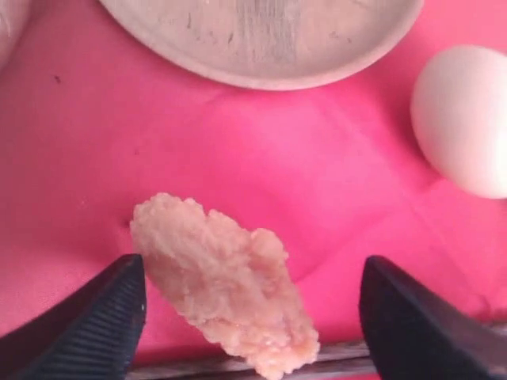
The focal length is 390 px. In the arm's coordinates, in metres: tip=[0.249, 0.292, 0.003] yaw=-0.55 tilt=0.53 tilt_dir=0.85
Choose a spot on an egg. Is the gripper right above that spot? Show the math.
Egg: at (463, 119)
Spot straight below the gripper: (257, 283)
Offset right in the picture ≈ 0.070 m
Offset up in the picture ≈ 0.056 m
Picture right, in the arm's axes = (cos(yaw), sin(yaw)) = (cos(-0.55), sin(-0.55)) = (0.853, -0.523)
Picture up, in the arm's axes = (-sin(yaw), cos(yaw)) = (0.523, 0.853)
Move = offset right · picture right + offset up · picture up = 0.070 · (0.853, -0.523) + 0.056 · (0.523, 0.853) = (0.089, 0.011) m
Goal = tip + move = (0.249, 0.292) + (0.089, 0.011) = (0.338, 0.303) m
Length of the move = √(0.089² + 0.011²) = 0.090 m
Lined up (within 0.02 m)? 0.090 ≥ 0.02, so no
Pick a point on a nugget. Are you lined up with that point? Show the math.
Nugget: at (223, 286)
Spot straight below the gripper: (257, 283)
Offset right in the picture ≈ -0.011 m
Offset up in the picture ≈ 0.000 m
Picture right, in the arm's axes = (cos(yaw), sin(yaw)) = (cos(-0.55), sin(-0.55)) = (0.853, -0.523)
Picture up, in the arm's axes = (-sin(yaw), cos(yaw)) = (0.523, 0.853)
Move = offset right · picture right + offset up · picture up = -0.011 · (0.853, -0.523) + 0.000 · (0.523, 0.853) = (-0.009, 0.006) m
Goal = tip + move = (0.249, 0.292) + (-0.009, 0.006) = (0.240, 0.298) m
Length of the move = √((-0.009)² + 0.006²) = 0.011 m
Lined up (within 0.02 m)? 0.011 < 0.02, so yes
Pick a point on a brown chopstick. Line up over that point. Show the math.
Brown chopstick: at (181, 366)
Spot straight below the gripper: (257, 283)
Offset right in the picture ≈ -0.022 m
Offset up in the picture ≈ -0.027 m
Picture right, in the arm's axes = (cos(yaw), sin(yaw)) = (cos(-0.55), sin(-0.55)) = (0.853, -0.523)
Picture up, in the arm's axes = (-sin(yaw), cos(yaw)) = (0.523, 0.853)
Move = offset right · picture right + offset up · picture up = -0.022 · (0.853, -0.523) + (-0.027) · (0.523, 0.853) = (-0.033, -0.012) m
Goal = tip + move = (0.249, 0.292) + (-0.033, -0.012) = (0.216, 0.280) m
Length of the move = √((-0.033)² + (-0.012)²) = 0.035 m
Lined up before moving (within 0.02 m)? 0.035 ≥ 0.02, so no
